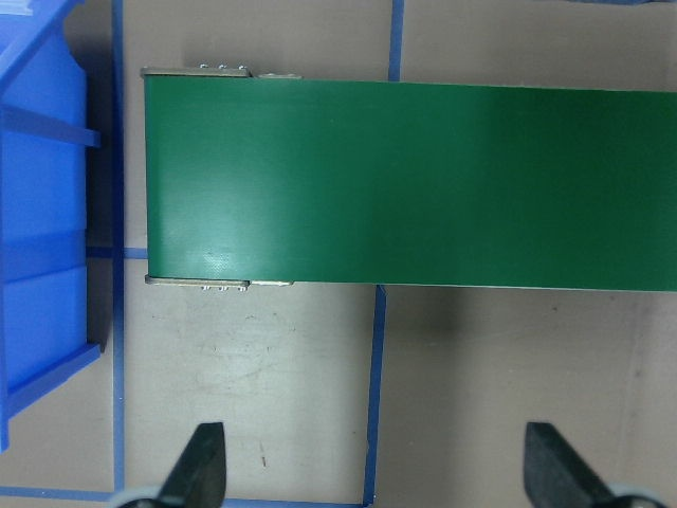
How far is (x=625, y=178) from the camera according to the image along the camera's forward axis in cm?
37.4

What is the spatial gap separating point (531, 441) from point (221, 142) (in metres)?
0.30

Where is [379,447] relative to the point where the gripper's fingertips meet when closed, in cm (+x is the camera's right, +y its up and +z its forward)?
(2.4, -12.5, 30.8)

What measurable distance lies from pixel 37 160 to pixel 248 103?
0.515 ft

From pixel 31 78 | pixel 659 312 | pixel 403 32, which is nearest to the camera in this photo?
pixel 31 78

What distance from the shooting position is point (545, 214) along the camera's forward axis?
375 millimetres

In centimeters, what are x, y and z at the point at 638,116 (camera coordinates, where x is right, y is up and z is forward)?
(22.4, 10.5, 36.9)

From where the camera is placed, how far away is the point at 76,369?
41.2 cm

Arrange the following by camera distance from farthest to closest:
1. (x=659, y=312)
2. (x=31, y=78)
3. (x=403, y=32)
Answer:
(x=659, y=312), (x=403, y=32), (x=31, y=78)

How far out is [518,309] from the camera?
0.45m

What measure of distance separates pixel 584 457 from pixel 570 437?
25 mm

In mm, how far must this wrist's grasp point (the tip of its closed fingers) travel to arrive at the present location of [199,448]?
60

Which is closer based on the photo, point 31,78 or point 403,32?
point 31,78

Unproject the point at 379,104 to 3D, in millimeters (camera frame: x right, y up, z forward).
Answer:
(28, 113, 365)

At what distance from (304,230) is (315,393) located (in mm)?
172

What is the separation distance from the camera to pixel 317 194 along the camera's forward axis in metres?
0.37

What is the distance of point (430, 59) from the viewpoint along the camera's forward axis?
16.77 inches

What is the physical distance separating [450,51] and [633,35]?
0.16m

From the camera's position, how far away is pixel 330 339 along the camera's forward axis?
1.493 ft

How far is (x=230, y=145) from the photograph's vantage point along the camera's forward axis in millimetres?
368

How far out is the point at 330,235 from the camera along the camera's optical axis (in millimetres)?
376

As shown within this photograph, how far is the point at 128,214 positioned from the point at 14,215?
0.11 meters

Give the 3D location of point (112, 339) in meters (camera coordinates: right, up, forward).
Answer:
(-0.212, -0.077, 0.454)

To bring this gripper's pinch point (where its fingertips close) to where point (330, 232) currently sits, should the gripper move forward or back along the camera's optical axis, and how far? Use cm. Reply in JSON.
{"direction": "forward", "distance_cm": 21.5}

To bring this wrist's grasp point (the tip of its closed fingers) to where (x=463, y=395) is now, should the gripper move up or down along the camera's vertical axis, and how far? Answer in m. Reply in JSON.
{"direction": "down", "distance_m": 0.074}

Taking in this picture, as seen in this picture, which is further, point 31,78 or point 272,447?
point 272,447
